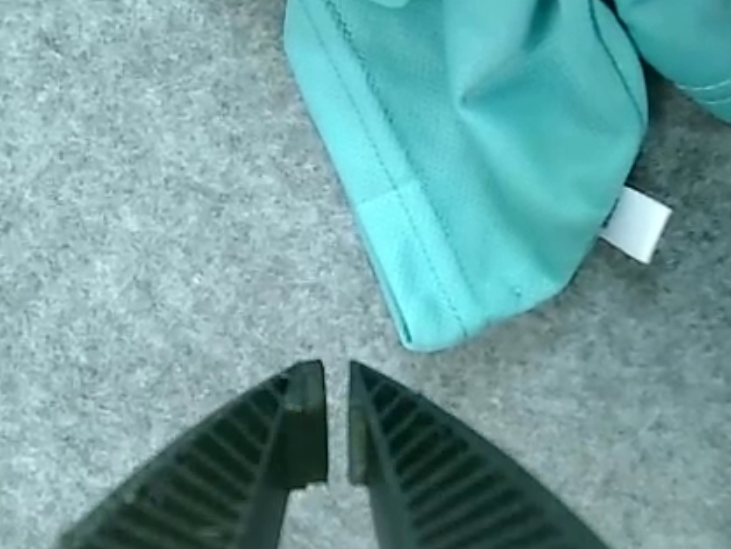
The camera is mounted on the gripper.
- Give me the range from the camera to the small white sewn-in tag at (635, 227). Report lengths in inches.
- about 7.0 inches
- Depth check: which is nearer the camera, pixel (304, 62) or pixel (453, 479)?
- pixel (453, 479)
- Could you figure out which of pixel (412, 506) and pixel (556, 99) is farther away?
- pixel (556, 99)
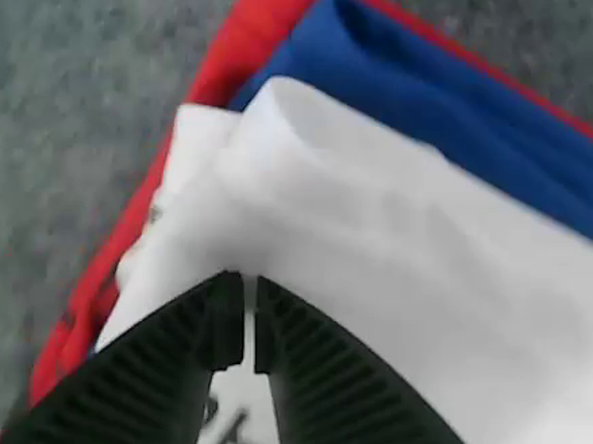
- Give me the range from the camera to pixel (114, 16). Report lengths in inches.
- about 5.6 inches
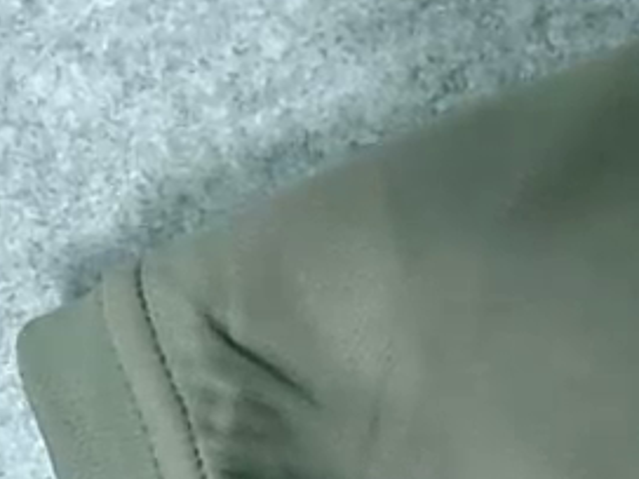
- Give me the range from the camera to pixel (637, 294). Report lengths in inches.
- about 7.3 inches
